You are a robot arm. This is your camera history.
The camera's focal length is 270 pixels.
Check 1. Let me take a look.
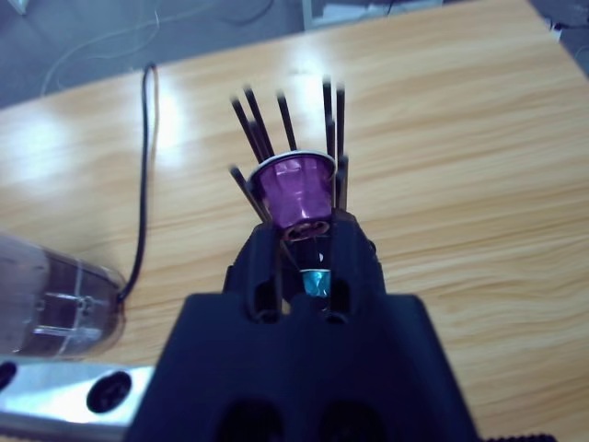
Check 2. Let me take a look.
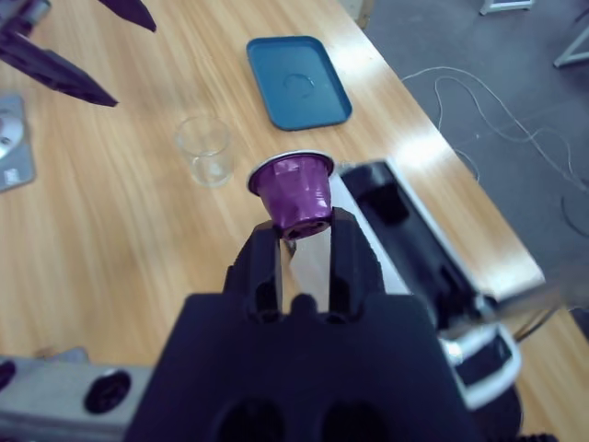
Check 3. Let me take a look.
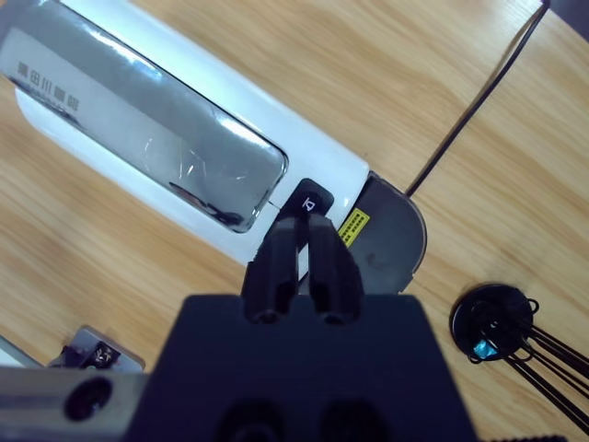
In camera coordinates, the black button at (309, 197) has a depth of 13.8 centimeters.
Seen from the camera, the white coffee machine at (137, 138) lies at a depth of 13.8 centimeters.
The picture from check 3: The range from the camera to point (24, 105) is 14.6 centimeters.
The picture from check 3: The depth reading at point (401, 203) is 19.0 centimeters.
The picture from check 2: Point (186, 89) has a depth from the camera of 50.3 centimeters.
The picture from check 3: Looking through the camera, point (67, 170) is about 36.2 centimeters away.
